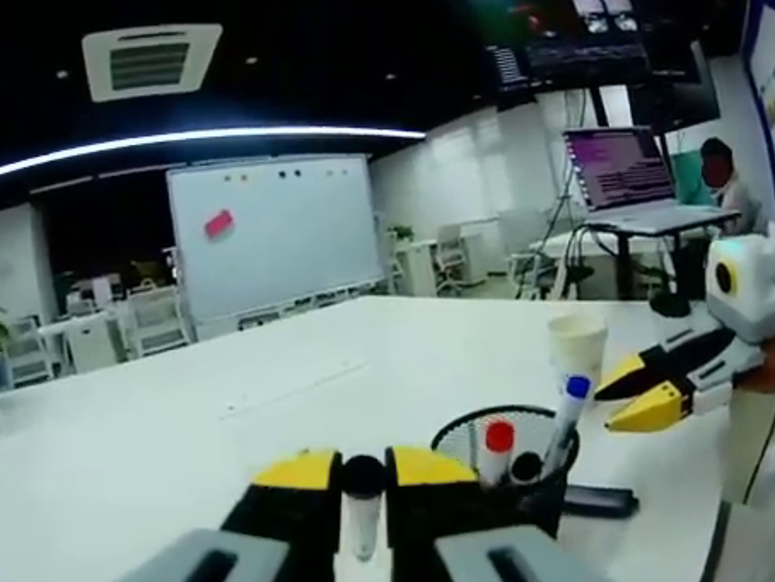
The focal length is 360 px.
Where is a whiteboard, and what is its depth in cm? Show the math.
Position in the image: (299, 238)
Edges: (264, 161), (286, 301)
Size in the image = sqrt((286 - 264)**2 + (301 - 161)**2) = 142 px
Actual size ~ 58.7 cm
Distance from the camera = focal length * actual size / size in the image = 360 * 58.7 / 142 = 148.8 cm
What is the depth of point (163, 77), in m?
2.139
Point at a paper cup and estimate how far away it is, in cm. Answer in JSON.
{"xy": [579, 360], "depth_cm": 31.9}
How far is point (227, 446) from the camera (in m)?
0.403
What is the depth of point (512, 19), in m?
0.689
